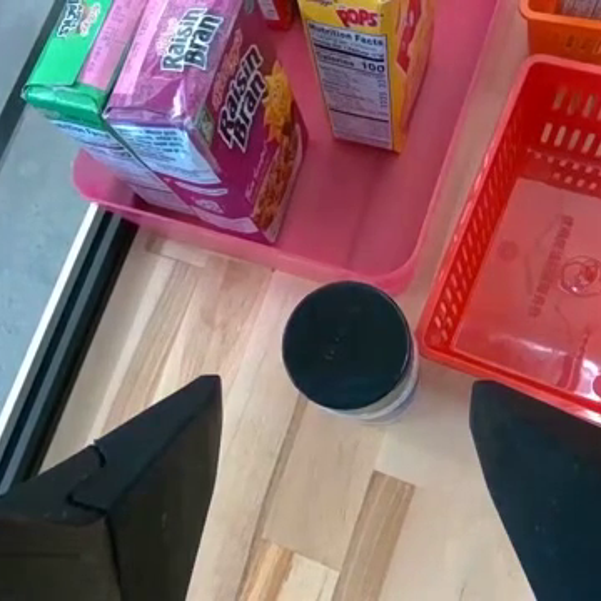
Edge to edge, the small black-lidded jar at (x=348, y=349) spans 0.045 meters.
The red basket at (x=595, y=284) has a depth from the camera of 0.272 meters.
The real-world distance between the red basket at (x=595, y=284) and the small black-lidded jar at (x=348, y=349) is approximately 0.163 meters.
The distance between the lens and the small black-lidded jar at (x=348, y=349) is 0.182 meters.
